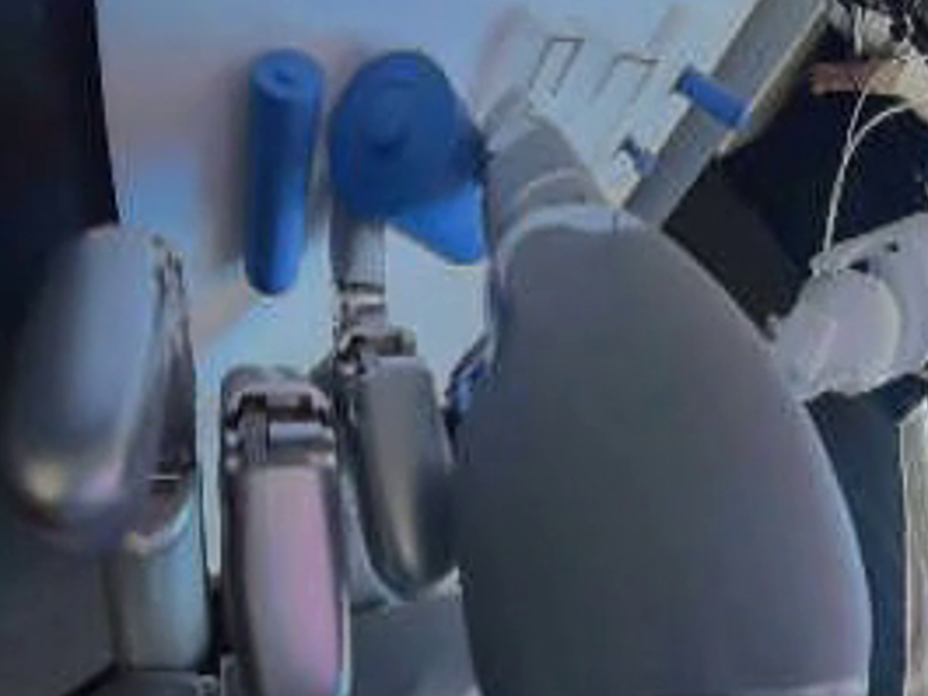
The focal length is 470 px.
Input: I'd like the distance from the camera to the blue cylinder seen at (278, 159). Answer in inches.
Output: 3.3 inches
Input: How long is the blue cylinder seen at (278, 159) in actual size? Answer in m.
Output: 0.047 meters
